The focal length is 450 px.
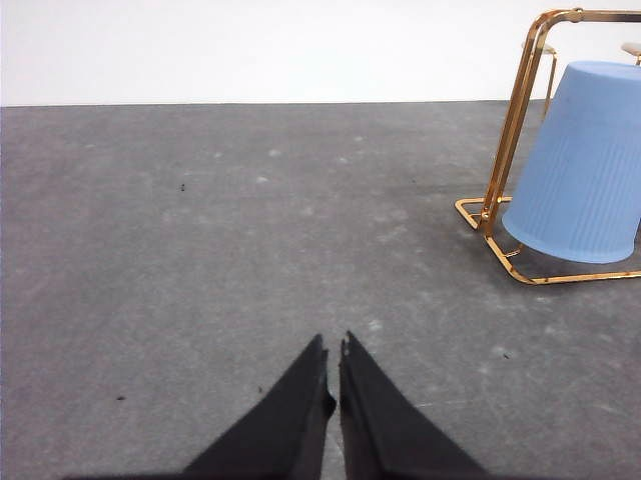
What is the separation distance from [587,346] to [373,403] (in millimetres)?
251

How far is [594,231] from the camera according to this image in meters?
0.282

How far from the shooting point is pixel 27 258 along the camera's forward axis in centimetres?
34.2

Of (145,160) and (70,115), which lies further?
(70,115)

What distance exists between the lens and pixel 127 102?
26.04 inches

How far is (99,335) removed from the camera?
0.917 feet

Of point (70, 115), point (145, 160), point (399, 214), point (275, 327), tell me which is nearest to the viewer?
point (275, 327)

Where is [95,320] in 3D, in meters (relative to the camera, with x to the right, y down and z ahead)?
(-0.151, 0.052, 0.290)

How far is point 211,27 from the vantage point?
623 mm

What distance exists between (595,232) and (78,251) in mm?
364

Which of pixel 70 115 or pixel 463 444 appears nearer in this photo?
pixel 463 444

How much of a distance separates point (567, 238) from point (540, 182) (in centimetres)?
3.9

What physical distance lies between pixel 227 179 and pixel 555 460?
1.210 feet

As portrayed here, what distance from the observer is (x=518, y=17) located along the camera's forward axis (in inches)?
26.47

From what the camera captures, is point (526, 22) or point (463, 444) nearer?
point (463, 444)

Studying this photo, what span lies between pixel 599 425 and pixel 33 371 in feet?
1.006

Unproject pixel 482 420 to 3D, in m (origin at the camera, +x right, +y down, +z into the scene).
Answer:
(0.077, 0.094, 0.238)

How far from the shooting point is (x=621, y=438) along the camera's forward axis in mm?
231

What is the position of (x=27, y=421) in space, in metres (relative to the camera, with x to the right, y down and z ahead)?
(-0.153, 0.091, 0.228)

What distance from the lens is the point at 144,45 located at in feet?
2.048

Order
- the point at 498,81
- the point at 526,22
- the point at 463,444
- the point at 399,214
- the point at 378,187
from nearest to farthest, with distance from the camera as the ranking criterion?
the point at 463,444 → the point at 399,214 → the point at 378,187 → the point at 526,22 → the point at 498,81

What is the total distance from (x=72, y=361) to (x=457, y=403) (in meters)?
0.217

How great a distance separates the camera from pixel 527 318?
30.5 centimetres
